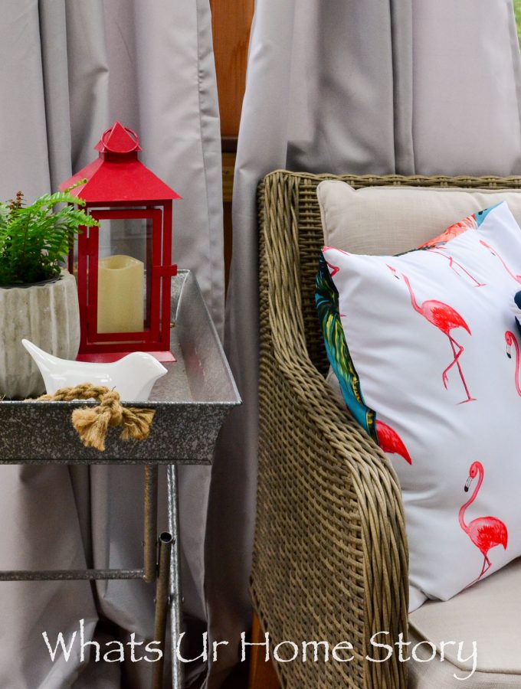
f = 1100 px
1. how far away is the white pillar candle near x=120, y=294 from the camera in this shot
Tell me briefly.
Estimated at 1.42 meters.
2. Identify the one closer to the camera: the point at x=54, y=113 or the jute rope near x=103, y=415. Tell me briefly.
The jute rope near x=103, y=415, I think.
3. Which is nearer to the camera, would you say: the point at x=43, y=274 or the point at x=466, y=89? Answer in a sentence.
Pretty sure it's the point at x=43, y=274.
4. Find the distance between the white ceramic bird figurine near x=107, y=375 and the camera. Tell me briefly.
Roughly 1.30 meters from the viewpoint.
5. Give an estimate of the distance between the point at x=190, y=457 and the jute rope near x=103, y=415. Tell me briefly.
Close to 0.13 meters.
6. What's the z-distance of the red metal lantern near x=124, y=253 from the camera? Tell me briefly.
Roughly 1.43 meters from the viewpoint.
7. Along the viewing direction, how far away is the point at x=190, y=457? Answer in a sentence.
The camera is 1.27 meters from the point at x=190, y=457.
